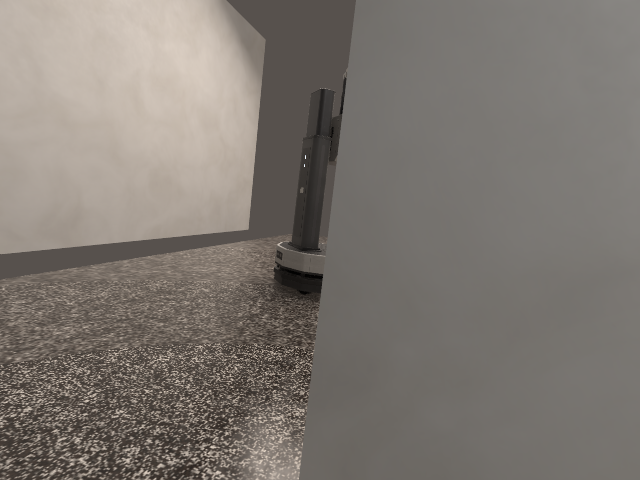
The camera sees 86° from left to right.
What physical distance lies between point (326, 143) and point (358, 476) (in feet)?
5.606

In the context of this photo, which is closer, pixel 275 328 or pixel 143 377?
pixel 143 377

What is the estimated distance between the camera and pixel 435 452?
55.9cm

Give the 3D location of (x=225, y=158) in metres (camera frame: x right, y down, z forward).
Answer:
(-1.154, -0.996, 4.217)

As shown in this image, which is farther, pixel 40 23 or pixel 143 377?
pixel 40 23

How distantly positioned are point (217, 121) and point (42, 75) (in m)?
1.870

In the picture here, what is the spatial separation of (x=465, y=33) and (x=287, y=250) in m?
1.621

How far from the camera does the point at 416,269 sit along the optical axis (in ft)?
1.790

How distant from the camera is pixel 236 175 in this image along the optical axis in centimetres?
449.7

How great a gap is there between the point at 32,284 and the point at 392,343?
188.4 cm

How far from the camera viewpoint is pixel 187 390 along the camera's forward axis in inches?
38.28

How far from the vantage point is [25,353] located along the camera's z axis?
1.064 m

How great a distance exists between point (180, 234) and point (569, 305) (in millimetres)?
3672

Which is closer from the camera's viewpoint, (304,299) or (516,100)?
(516,100)

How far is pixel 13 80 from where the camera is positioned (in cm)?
208.3

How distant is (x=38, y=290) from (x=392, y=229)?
1795mm

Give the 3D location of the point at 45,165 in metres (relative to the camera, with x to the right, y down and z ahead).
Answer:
(-1.846, -0.501, 2.321)

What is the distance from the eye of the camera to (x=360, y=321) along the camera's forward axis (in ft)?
1.908

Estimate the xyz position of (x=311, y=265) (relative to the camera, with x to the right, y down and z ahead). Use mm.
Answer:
(-48, 145, 1963)

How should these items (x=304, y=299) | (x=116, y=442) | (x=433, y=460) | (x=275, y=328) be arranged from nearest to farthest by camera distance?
(x=433, y=460) → (x=116, y=442) → (x=275, y=328) → (x=304, y=299)

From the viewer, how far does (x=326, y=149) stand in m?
2.013

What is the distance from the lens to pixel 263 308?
1.723 m

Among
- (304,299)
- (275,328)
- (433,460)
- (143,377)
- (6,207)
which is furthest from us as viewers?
(6,207)
